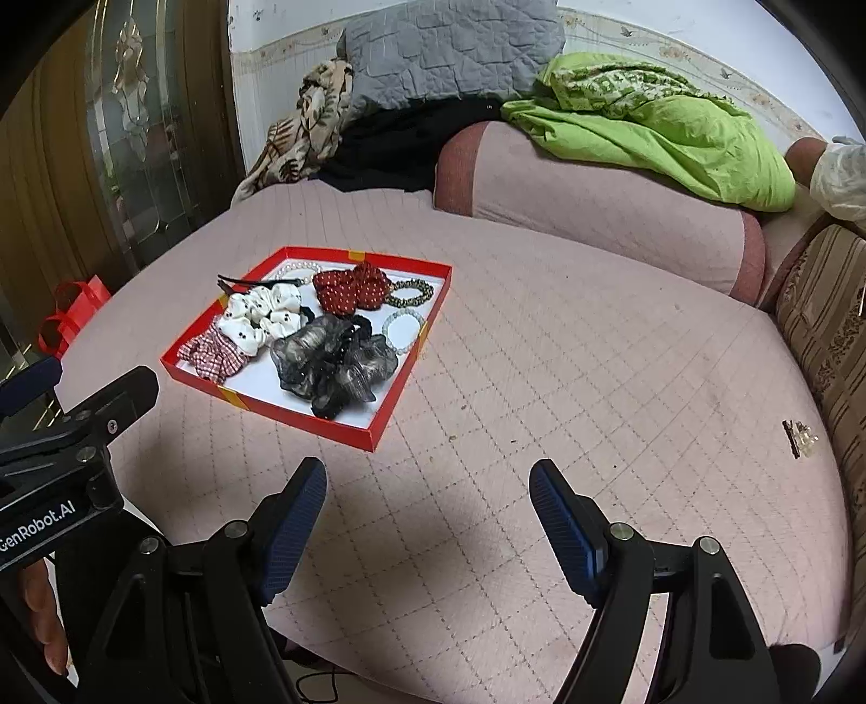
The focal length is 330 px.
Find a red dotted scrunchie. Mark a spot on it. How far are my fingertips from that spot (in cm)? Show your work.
Where the fingertips would meet: pixel (429, 464), depth ~ 12.9 cm
Red dotted scrunchie: pixel (352, 287), depth ~ 34.4 cm
Ahead = object depth - fingertip depth = 34.4 - 12.9 = 21.5 cm
Right of the fingertips ~ -8.2 cm
Down from the fingertips ~ -12.8 cm
Distance = sqrt(ahead**2 + right**2 + down**2) = sqrt(21.5**2 + (-8.2)**2 + (-12.8)**2) = 26.3 cm
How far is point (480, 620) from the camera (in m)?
0.17
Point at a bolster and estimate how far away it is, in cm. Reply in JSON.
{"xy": [596, 190], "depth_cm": 51.2}
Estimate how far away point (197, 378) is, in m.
0.26
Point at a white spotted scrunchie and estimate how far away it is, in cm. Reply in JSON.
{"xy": [263, 320], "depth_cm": 30.3}
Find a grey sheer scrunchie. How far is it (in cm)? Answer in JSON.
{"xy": [330, 363], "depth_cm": 25.5}
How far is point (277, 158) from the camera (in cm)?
70.3
